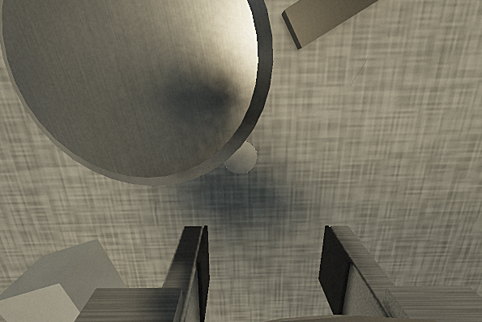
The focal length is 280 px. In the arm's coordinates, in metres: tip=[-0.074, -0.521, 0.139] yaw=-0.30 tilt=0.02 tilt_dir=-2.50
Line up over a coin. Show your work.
Coin: at (242, 159)
Going straight down, the gripper lands at: (250, 156)
Offset right in the picture ≈ -0.006 m
Offset up in the picture ≈ -0.002 m
Picture right, in the arm's axes = (cos(yaw), sin(yaw)) = (cos(-0.30), sin(-0.30)) = (0.955, -0.296)
Picture up, in the arm's axes = (-sin(yaw), cos(yaw)) = (0.296, 0.955)
Move = offset right × picture right + offset up × picture up = -0.006 × (0.955, -0.296) + (-0.002) × (0.296, 0.955) = (-0.006, 0.000) m
Target = tip + move = (-0.074, -0.521) + (-0.006, 0.000) = (-0.080, -0.521) m
Length of the move = √((-0.006)² + 0.000²) = 0.006 m
Already lined up (within 0.02 m)? 0.006 < 0.02, so yes
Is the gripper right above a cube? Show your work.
Cube: at (55, 294)
Going straight down, the gripper lands at: (250, 156)
Offset right in the picture ≈ -0.127 m
Offset up in the picture ≈ -0.078 m
Picture right, in the arm's axes = (cos(yaw), sin(yaw)) = (cos(-0.30), sin(-0.30)) = (0.955, -0.296)
Picture up, in the arm's axes = (-sin(yaw), cos(yaw)) = (0.296, 0.955)
Move = offset right × picture right + offset up × picture up = -0.127 × (0.955, -0.296) + (-0.078) × (0.296, 0.955) = (-0.144, -0.037) m
Target = tip + move = (-0.074, -0.521) + (-0.144, -0.037) = (-0.218, -0.558) m
Length of the move = √((-0.144)² + (-0.037)²) = 0.149 m
Lined up (within 0.02 m)? 0.149 ≥ 0.02, so no
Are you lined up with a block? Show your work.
Block: at (328, 10)
Going straight down, the gripper lands at: (250, 156)
Offset right in the picture ≈ 0.042 m
Offset up in the picture ≈ 0.088 m
Picture right, in the arm's axes = (cos(yaw), sin(yaw)) = (cos(-0.30), sin(-0.30)) = (0.955, -0.296)
Picture up, in the arm's axes = (-sin(yaw), cos(yaw)) = (0.296, 0.955)
Move = offset right × picture right + offset up × picture up = 0.042 × (0.955, -0.296) + 0.088 × (0.296, 0.955) = (0.066, 0.072) m
Target = tip + move = (-0.074, -0.521) + (0.066, 0.072) = (-0.008, -0.449) m
Length of the move = √(0.066² + 0.072²) = 0.098 m
Lined up (within 0.02 m)? 0.098 ≥ 0.02, so no
